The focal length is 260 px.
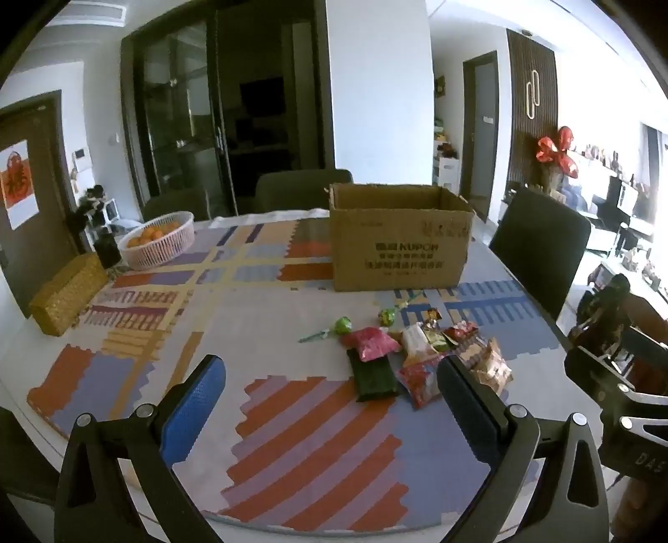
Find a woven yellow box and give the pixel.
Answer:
(67, 294)

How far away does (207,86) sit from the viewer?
1.193m

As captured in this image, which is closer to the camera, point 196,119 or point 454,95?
point 196,119

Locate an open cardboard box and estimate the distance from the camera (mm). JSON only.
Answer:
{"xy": [397, 242], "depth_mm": 384}

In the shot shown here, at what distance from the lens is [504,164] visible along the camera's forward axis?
6.509ft

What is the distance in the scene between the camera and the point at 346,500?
7.10 inches

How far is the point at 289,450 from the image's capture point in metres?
0.227

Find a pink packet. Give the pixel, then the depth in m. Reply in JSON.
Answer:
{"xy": [370, 342], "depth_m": 0.303}

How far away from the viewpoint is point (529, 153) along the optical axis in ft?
5.819

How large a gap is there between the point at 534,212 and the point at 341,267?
0.771m

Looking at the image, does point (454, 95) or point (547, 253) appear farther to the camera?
point (454, 95)

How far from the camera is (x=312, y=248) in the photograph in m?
0.594

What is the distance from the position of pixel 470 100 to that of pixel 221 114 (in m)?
3.180

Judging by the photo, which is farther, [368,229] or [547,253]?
[547,253]

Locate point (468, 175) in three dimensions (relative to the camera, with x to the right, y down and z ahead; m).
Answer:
(1.980, -1.563, 3.077)

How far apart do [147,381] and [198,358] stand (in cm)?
9.5

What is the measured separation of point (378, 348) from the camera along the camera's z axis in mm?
301

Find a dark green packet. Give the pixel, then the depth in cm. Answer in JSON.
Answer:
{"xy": [373, 376], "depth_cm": 29.1}

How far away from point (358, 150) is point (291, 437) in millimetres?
1489

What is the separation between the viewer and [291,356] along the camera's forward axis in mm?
336

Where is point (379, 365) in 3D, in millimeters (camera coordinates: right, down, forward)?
(60, 100, 302)
